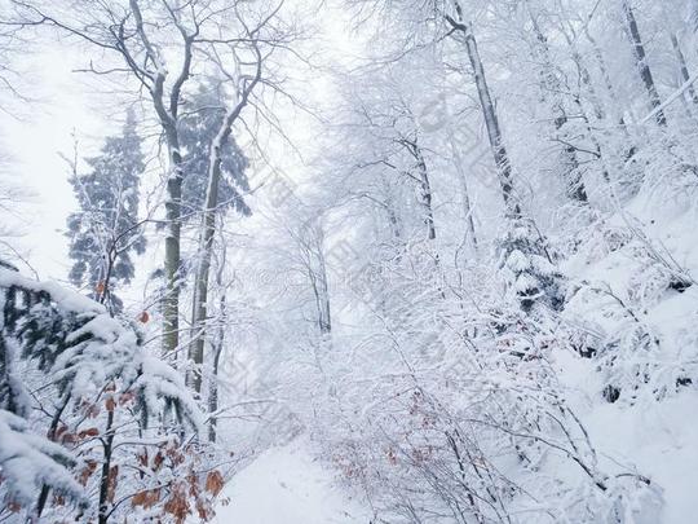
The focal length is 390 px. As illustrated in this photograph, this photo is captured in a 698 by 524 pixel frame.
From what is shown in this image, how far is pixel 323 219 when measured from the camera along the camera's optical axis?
16.4 meters

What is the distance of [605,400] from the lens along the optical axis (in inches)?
145

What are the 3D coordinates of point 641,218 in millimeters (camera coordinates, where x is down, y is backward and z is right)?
(-702, -6190, 4665)

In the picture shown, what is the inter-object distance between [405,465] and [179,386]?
293 cm

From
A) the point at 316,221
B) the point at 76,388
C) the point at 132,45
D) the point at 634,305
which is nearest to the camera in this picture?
the point at 76,388

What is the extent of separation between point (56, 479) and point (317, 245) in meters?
15.8

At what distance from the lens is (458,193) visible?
14.8 m

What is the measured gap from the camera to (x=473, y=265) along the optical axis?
489 cm

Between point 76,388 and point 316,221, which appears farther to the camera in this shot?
point 316,221

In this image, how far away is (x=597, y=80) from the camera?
15.8 metres

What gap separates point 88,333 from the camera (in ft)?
6.43

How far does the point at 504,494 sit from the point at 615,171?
6.73 meters

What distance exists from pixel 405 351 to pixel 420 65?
810 cm

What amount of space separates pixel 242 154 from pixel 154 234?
8761mm

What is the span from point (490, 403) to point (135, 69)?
8123mm

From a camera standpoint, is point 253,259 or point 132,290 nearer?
point 132,290

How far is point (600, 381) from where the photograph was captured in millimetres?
3864

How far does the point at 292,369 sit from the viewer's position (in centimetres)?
1154

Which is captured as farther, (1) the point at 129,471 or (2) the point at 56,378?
(1) the point at 129,471

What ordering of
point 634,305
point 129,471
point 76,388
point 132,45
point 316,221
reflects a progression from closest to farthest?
1. point 76,388
2. point 129,471
3. point 634,305
4. point 132,45
5. point 316,221

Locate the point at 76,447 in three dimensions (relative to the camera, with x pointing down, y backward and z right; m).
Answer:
(1.10, -2.35, -1.62)

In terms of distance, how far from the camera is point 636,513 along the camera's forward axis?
96.6 inches

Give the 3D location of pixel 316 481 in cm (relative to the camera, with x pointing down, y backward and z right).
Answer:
(513, -916, -77)
